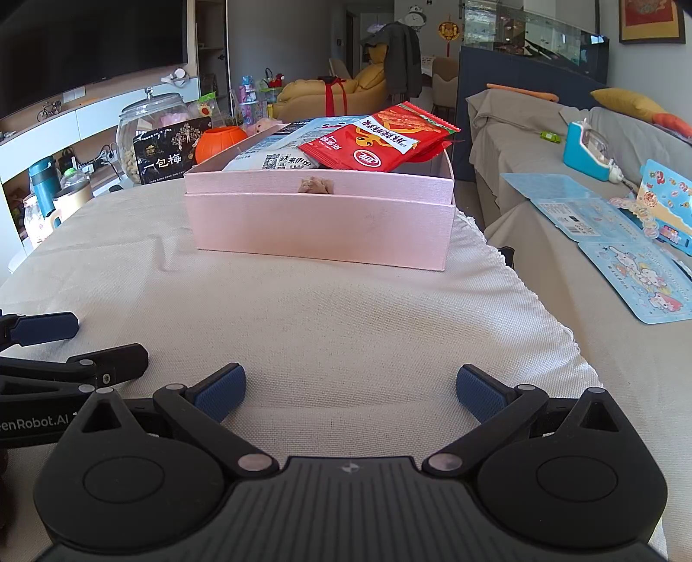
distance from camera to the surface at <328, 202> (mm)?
about 199 mm

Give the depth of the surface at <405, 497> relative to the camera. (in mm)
about 46 mm

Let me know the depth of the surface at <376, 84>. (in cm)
about 167.8 cm

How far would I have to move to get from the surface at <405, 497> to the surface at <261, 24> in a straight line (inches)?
about 161.8 in

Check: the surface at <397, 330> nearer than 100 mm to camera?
no

